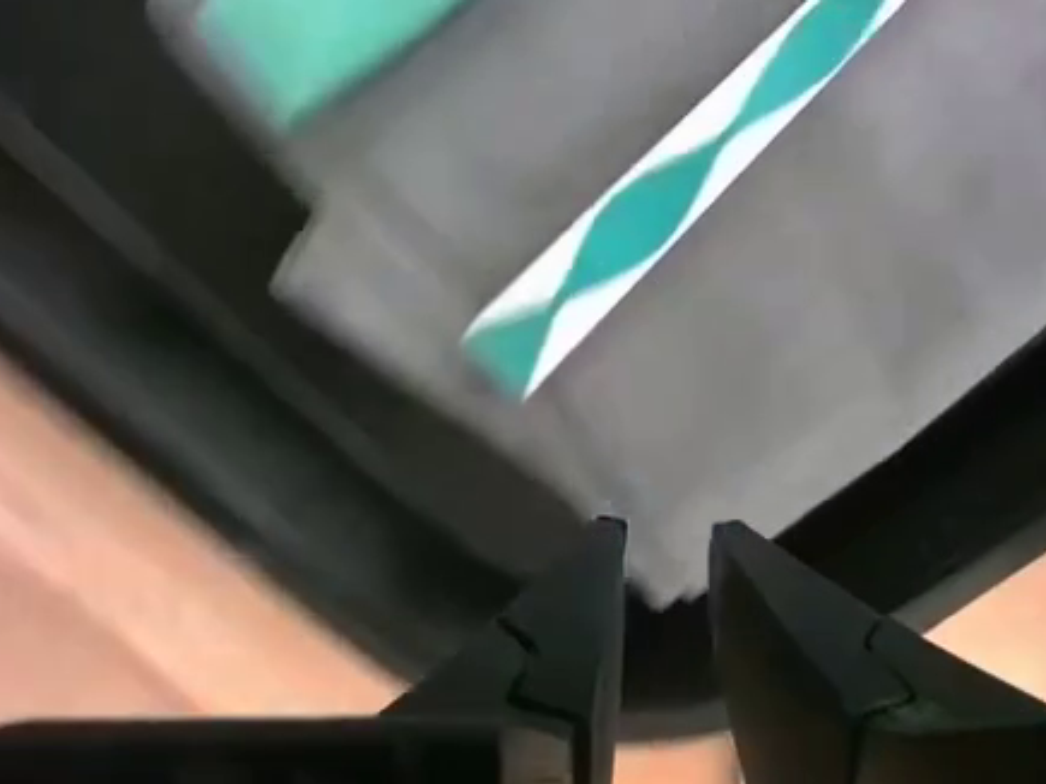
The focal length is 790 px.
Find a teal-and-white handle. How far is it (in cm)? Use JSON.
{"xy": [684, 193], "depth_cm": 11.7}
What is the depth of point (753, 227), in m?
0.127
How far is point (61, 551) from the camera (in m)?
0.168
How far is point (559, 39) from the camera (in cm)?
12.2
